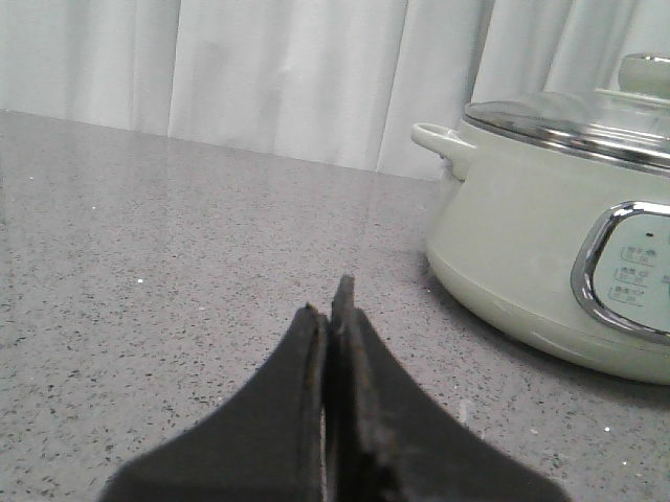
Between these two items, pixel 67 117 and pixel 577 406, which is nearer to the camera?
pixel 577 406

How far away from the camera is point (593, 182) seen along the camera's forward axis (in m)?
0.279

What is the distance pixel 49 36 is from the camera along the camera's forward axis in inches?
27.96

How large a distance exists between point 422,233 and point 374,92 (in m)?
0.294

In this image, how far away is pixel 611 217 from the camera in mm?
274

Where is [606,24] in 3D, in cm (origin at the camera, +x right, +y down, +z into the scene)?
(37.7, -28.3, 72.1)

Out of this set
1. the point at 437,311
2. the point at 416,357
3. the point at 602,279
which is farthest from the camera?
the point at 437,311

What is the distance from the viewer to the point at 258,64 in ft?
2.391

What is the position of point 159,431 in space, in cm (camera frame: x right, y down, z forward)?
(-7.5, 8.7, 22.0)

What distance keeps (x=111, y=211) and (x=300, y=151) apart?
1.214 ft

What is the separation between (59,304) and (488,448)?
0.295m

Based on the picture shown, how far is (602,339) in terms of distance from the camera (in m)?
0.289

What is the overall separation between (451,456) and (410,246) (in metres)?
0.432

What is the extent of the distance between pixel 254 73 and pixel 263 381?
2.301 ft

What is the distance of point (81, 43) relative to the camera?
0.715 meters

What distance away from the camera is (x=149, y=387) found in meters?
0.245

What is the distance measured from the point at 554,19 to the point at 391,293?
539 millimetres

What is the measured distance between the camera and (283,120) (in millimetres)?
760

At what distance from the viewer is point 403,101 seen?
745 mm

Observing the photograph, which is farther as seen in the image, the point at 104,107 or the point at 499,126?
the point at 104,107

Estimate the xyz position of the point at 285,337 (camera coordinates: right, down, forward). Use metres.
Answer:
(-0.011, 0.023, 0.109)

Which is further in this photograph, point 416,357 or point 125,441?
point 416,357

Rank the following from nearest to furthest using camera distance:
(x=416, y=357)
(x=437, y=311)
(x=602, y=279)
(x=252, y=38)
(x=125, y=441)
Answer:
(x=125, y=441)
(x=602, y=279)
(x=416, y=357)
(x=437, y=311)
(x=252, y=38)
